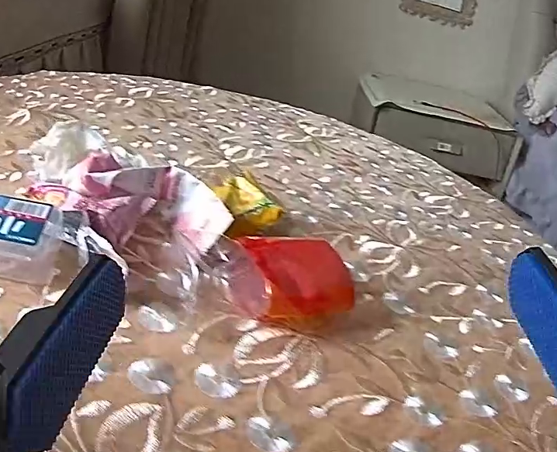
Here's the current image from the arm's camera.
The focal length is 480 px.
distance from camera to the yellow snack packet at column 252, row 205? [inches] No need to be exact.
14
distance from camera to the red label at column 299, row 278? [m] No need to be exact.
0.28
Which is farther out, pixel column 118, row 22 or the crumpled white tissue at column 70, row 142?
pixel column 118, row 22
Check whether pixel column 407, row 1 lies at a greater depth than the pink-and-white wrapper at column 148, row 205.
Yes
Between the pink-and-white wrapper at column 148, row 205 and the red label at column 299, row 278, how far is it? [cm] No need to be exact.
14
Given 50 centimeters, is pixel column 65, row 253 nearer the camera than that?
Yes
